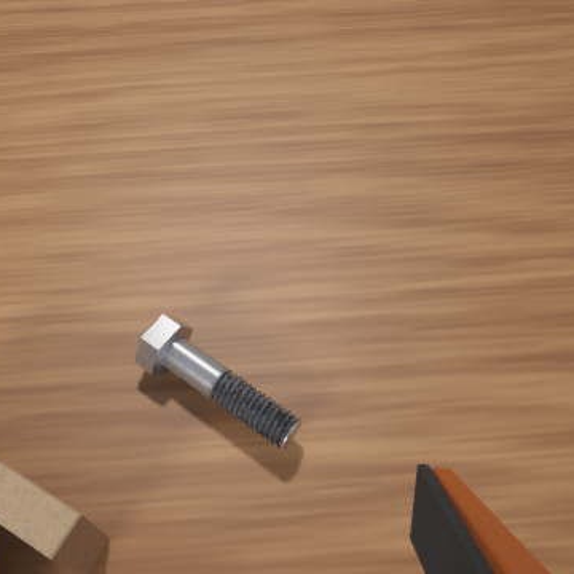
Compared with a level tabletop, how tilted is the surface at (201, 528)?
Around 0°.
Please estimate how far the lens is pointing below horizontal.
Around 57°.
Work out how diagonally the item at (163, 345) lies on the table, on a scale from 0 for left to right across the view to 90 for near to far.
Around 34°.
